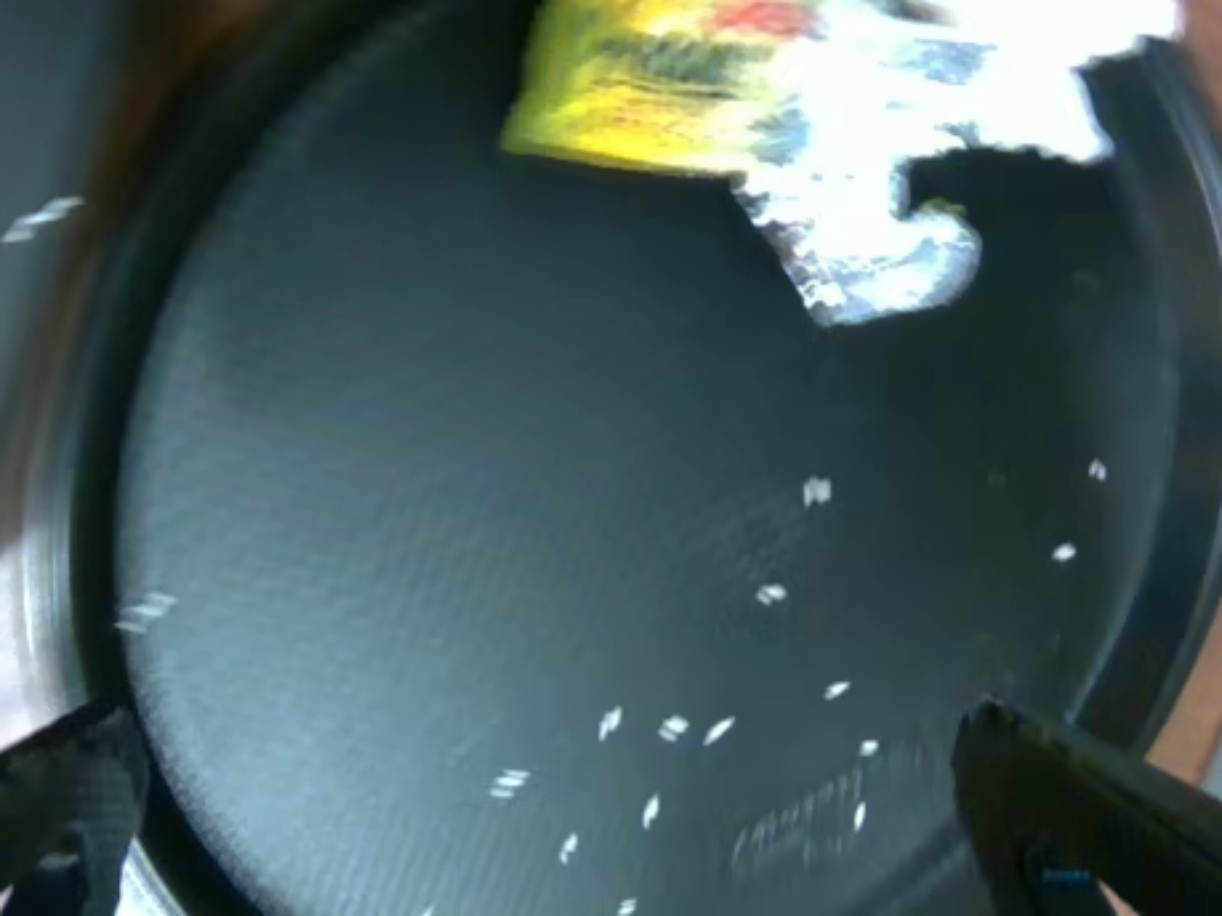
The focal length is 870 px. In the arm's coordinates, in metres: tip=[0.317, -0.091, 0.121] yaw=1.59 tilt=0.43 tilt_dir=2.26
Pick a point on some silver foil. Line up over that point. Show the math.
Silver foil: pixel (909, 91)
Where the gripper would land: (370, 479)
Gap right in the image ≈ 0.134 m
Gap up in the image ≈ 0.096 m
Image right, in the arm's axes = (cos(yaw), sin(yaw)) = (cos(1.59), sin(1.59)) = (-0.019, 1.000)
Image up, in the arm's axes = (-sin(yaw), cos(yaw)) = (-1.000, -0.019)
Move = gap right * image right + gap up * image up = 0.134 * (-0.019, 1.000) + 0.096 * (-1.000, -0.019) = (-0.099, 0.132) m
Goal = tip + move = (0.317, -0.091) + (-0.099, 0.132) = (0.218, 0.041) m
Length of the move = sqrt((-0.099)^2 + 0.132^2) = 0.165 m
Already lined up (within 0.02 m)? 0.165 >= 0.02, so no
